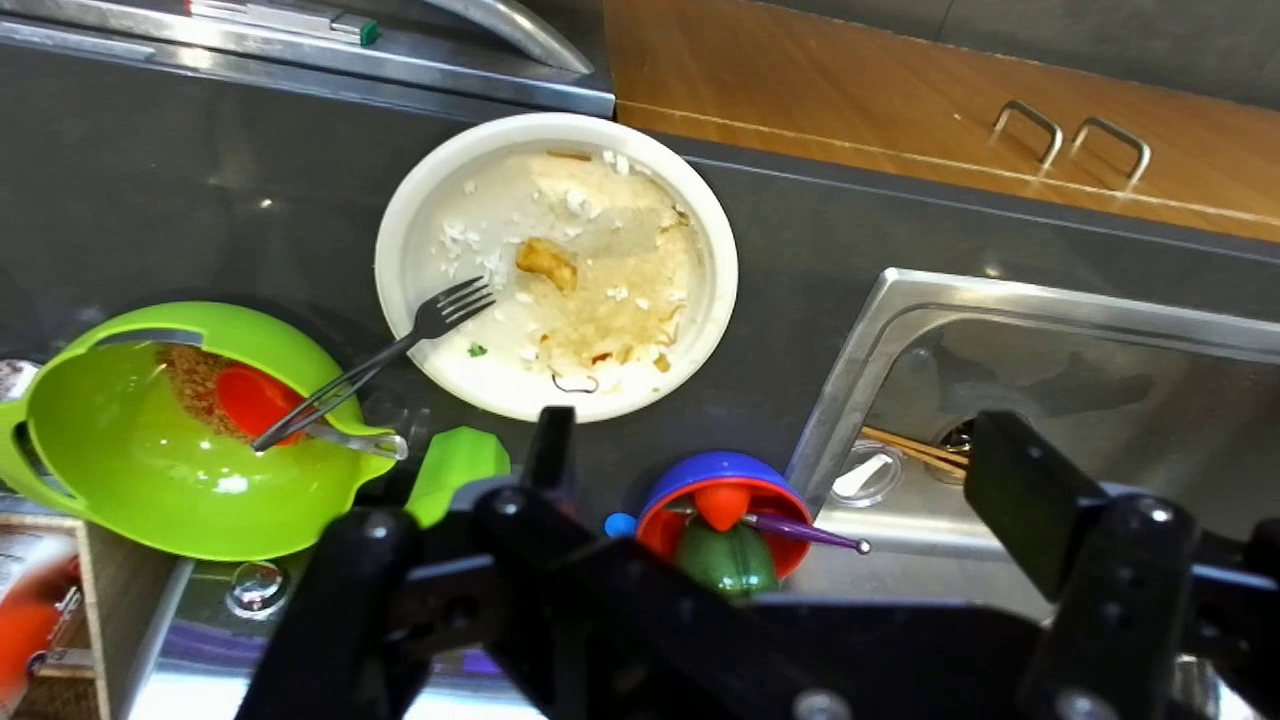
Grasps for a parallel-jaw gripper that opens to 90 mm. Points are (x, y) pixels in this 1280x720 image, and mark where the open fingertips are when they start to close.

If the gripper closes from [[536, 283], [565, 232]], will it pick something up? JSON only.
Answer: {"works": true}

